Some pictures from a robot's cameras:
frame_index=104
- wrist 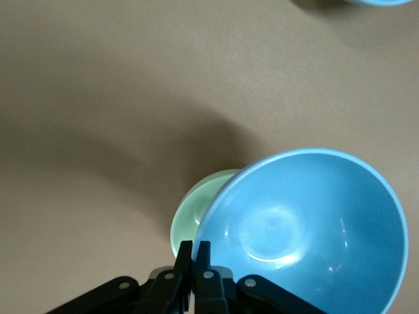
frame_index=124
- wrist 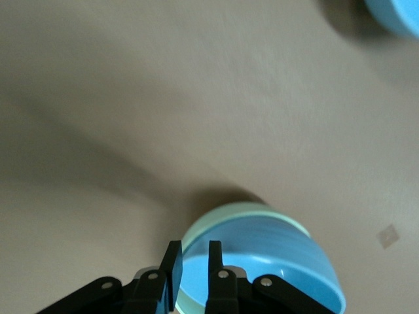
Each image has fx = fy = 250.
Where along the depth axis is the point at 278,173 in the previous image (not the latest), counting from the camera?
roughly 16.5 cm
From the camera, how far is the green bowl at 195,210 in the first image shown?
roughly 24.8 cm
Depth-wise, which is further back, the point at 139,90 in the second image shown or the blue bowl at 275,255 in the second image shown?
the point at 139,90 in the second image shown
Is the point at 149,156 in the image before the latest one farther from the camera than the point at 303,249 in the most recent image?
yep
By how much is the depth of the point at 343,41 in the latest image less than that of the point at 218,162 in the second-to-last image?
6.5 cm
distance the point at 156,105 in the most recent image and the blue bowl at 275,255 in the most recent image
roughly 15.0 cm
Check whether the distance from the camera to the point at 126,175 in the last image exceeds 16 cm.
yep
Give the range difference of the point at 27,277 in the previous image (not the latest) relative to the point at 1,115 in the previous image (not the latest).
roughly 6.6 cm
